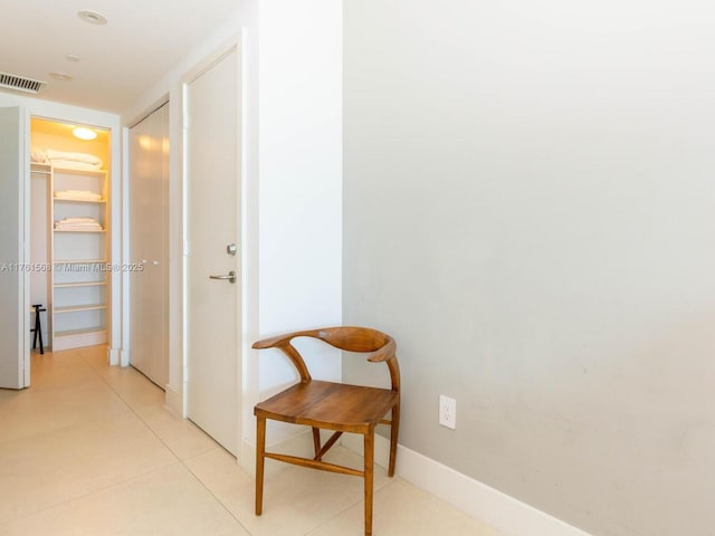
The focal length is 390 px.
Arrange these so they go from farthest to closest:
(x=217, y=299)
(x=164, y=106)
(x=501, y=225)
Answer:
(x=164, y=106) > (x=217, y=299) > (x=501, y=225)

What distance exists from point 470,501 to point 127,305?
3.20 m

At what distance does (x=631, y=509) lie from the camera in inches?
46.7

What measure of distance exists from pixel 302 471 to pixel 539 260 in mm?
1448

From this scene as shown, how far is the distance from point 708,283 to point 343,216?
1498 millimetres

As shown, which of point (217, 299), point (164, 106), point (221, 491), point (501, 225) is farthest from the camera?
point (164, 106)

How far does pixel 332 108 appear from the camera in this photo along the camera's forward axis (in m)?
2.04

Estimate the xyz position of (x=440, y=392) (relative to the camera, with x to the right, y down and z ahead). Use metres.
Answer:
(0.36, 0.53, 1.67)

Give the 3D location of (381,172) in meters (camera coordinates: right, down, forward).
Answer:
(0.12, -0.46, 1.88)

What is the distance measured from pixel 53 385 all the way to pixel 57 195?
193 centimetres

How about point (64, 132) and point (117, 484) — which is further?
point (64, 132)

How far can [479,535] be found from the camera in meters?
1.45

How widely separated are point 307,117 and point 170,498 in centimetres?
184

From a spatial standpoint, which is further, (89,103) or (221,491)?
(89,103)

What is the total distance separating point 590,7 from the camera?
4.05ft

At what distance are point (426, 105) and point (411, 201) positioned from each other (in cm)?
41

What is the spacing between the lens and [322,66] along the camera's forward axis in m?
2.00

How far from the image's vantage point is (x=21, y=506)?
62.9 inches

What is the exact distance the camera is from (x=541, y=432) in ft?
4.50

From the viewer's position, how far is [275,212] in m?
1.85

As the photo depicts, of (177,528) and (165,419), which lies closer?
(177,528)

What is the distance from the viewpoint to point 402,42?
1768 millimetres

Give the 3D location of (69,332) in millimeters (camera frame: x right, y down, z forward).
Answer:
(-3000, 670, 4078)
